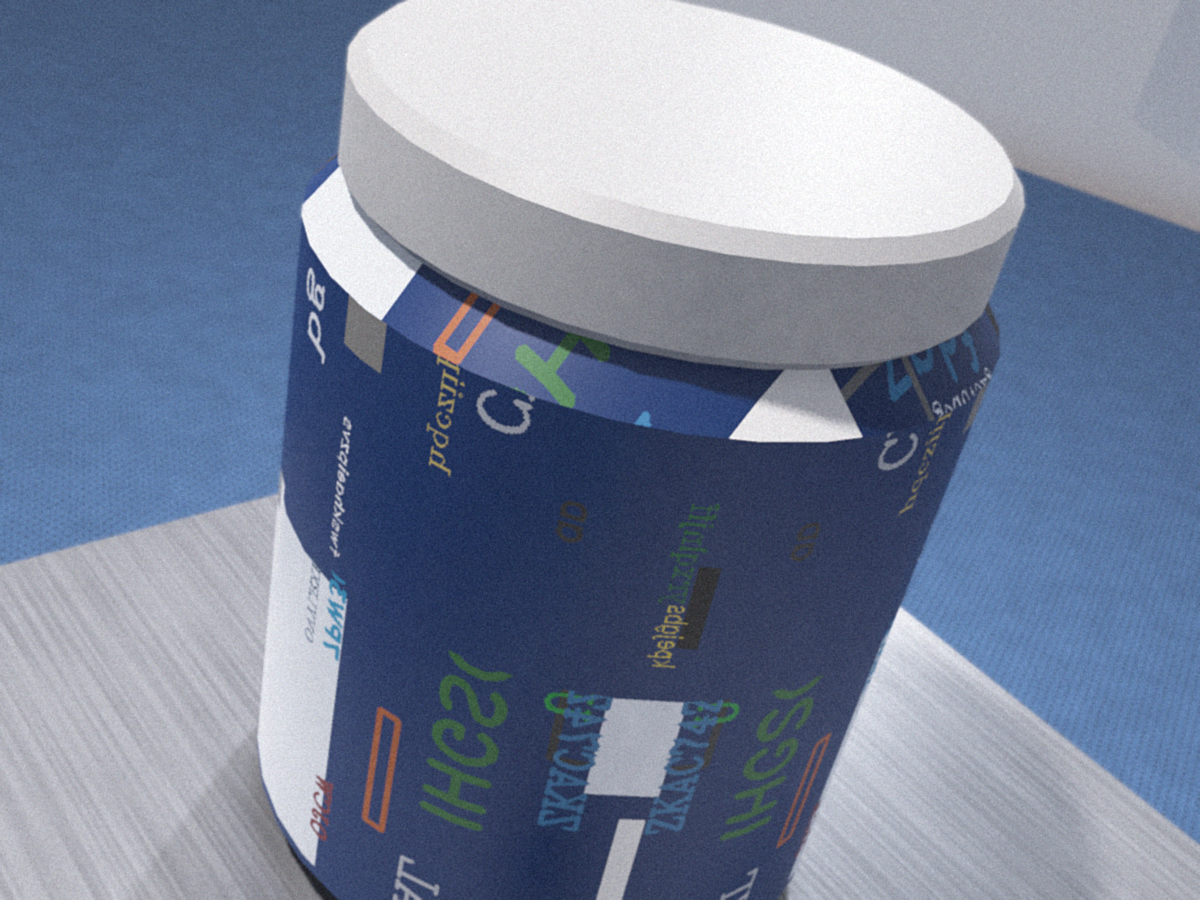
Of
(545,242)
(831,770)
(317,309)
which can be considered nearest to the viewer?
(545,242)

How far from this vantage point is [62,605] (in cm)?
23.4

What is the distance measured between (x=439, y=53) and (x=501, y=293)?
3.5 cm

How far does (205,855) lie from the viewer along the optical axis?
0.197 meters

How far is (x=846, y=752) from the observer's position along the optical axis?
24.0 centimetres

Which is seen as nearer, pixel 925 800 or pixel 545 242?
pixel 545 242

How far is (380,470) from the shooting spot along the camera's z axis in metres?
0.153

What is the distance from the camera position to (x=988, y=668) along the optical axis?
7.811 feet

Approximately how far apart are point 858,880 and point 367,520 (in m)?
0.106

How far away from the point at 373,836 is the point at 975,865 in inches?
3.98

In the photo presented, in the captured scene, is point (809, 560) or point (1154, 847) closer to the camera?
point (809, 560)

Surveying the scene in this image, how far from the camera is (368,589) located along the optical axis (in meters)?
0.161

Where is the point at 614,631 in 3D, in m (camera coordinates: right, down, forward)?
(0.002, 0.020, 0.152)

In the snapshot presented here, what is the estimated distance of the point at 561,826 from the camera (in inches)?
6.61

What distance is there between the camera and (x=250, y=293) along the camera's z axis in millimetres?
2969

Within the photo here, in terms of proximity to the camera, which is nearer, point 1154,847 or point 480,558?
point 480,558

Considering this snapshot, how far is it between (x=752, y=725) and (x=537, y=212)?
68 millimetres

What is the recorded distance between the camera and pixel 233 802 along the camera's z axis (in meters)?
0.206

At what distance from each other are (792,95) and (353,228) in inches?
2.19

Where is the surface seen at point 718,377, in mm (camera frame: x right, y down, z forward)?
(12, -7, 140)

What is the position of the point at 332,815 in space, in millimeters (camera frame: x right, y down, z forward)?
(-35, 47, 183)

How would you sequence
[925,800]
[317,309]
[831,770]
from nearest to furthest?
1. [317,309]
2. [831,770]
3. [925,800]
